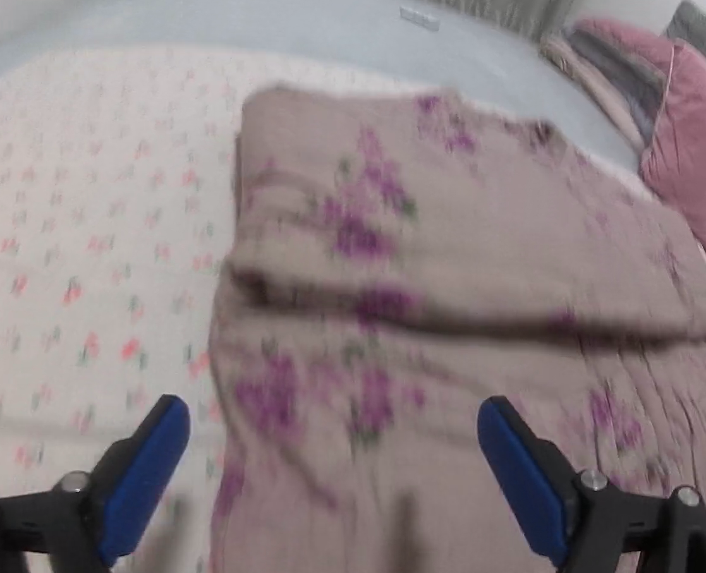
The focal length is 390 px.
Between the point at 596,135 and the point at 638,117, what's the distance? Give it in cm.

Around 22.3 centimetres, point to point.

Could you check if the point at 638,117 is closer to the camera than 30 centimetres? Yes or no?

No

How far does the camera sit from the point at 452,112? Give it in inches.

Somewhere near 15.4 inches.

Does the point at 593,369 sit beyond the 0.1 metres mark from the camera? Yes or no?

Yes

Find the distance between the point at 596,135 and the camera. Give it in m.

Roughly 0.675 metres.

